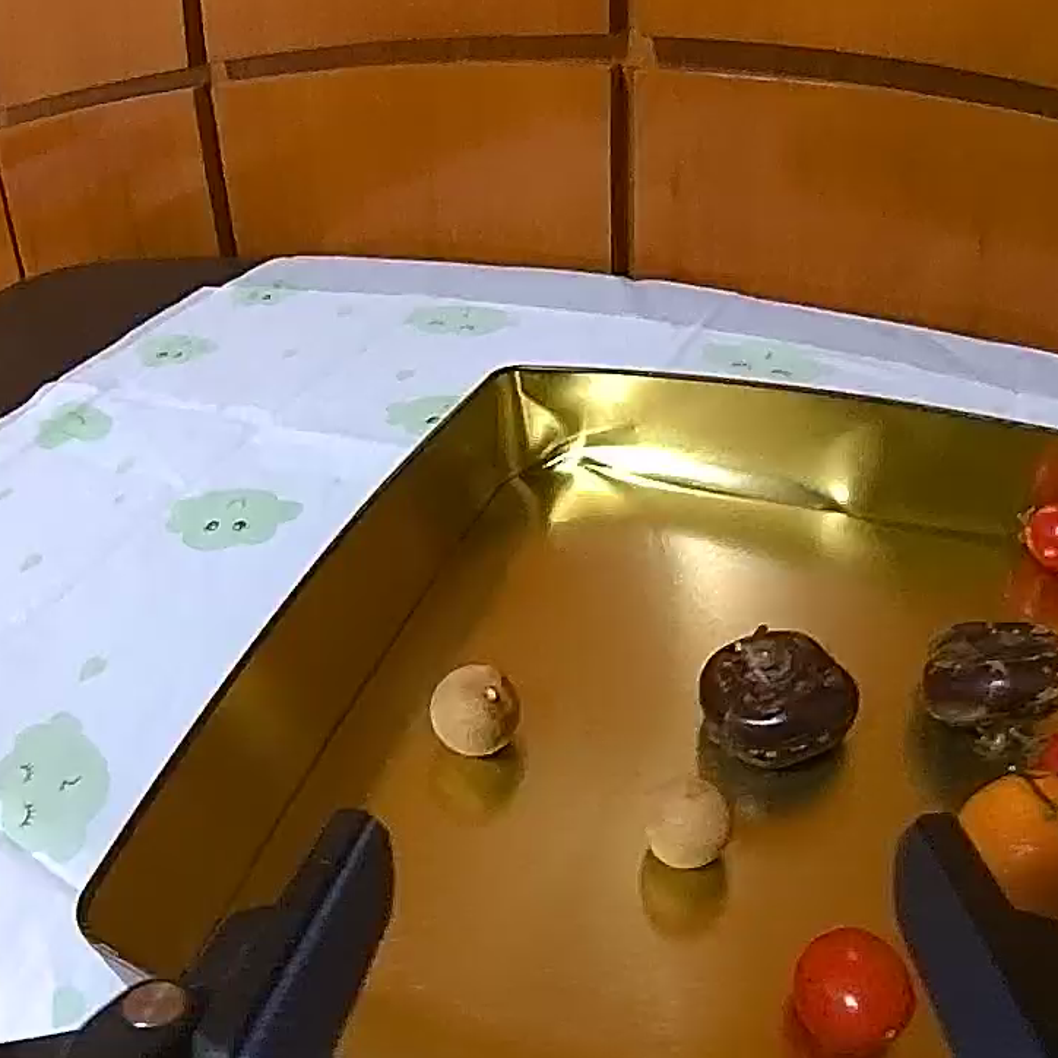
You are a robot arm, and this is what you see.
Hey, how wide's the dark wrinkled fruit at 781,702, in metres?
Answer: about 0.043 metres
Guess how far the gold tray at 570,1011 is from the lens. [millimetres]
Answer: about 201 millimetres
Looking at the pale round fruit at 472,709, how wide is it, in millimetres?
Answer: about 27 millimetres
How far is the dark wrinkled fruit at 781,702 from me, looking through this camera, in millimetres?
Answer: about 246 millimetres
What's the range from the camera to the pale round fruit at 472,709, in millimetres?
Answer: about 249 millimetres
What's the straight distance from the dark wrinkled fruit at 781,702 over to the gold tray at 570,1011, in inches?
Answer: about 4.0 inches
